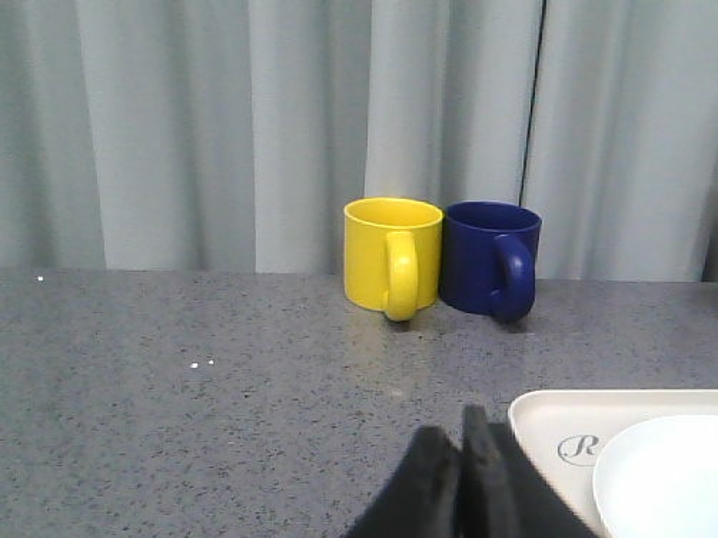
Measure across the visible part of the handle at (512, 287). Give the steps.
Physical size ≈ 7.1 cm
Edges: (512, 236), (512, 321)
Size in pixels = 321 − 236 = 85 px
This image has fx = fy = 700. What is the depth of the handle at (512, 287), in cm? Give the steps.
Depth = focal length × physical size ÷ size in pixels = 700 × 7.1 ÷ 85 = 58.5 cm
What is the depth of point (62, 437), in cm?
42.7
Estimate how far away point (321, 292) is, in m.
0.65
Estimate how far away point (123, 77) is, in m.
0.60
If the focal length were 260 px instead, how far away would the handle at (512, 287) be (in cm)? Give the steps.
Depth = focal length × physical size ÷ size in pixels = 260 × 7.1 ÷ 85 = 21.7 cm
